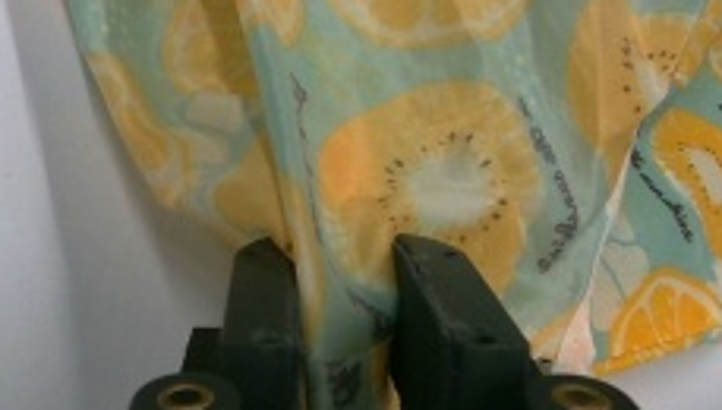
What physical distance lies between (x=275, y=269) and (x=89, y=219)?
0.05 meters

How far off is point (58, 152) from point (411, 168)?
0.07 m

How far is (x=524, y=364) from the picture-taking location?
76mm

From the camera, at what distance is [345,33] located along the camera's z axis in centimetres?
10.9

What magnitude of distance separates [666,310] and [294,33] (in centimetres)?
12.2

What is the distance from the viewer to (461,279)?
0.09 m

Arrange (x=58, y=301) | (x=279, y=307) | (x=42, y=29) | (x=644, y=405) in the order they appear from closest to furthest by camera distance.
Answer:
(x=279, y=307) → (x=58, y=301) → (x=42, y=29) → (x=644, y=405)

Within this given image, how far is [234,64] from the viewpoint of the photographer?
108 mm

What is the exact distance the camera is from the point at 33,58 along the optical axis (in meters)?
0.14

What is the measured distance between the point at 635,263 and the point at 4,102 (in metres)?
0.15

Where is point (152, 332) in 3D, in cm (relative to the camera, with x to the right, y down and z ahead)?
(-3.8, 2.3, 12.1)

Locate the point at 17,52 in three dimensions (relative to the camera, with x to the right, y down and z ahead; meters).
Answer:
(-0.069, -0.031, 0.133)

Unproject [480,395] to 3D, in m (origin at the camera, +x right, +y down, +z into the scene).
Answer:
(0.013, 0.021, 0.075)

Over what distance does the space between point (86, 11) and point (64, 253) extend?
4.5cm

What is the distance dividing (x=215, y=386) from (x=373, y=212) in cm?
3.9

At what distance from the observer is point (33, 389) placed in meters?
0.11

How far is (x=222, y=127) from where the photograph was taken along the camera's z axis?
4.21 inches

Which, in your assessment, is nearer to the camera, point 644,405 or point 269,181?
point 269,181

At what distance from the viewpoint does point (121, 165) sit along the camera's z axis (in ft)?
0.44

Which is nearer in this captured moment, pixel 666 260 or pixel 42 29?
pixel 42 29

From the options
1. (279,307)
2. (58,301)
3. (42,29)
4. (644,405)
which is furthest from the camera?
(644,405)

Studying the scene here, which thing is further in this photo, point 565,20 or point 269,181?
point 565,20

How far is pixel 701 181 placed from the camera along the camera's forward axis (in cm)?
20.0
